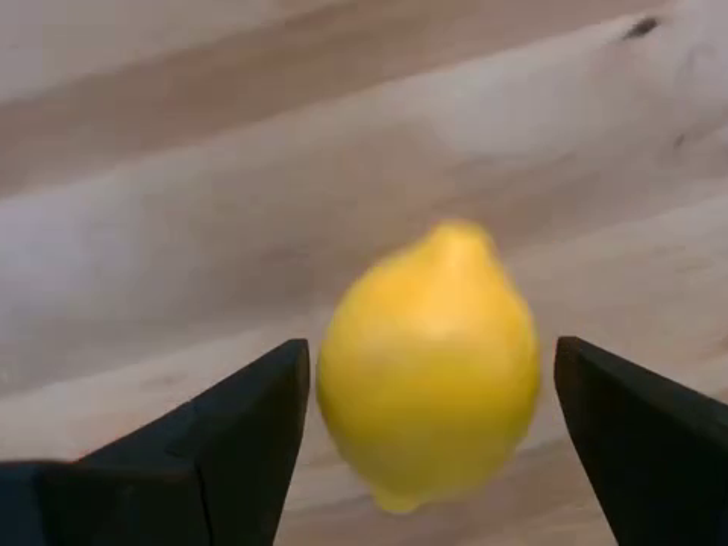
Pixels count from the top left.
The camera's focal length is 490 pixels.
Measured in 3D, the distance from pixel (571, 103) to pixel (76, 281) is 4.6 inches.
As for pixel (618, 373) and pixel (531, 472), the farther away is pixel (531, 472).
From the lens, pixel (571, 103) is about 4.1 inches away.
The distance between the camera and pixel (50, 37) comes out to 3.8 inches.
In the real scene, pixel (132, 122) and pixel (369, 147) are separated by 1.9 inches, point to point.
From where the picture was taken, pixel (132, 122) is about 4.1 inches away.
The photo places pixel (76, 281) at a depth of 4.5 inches.
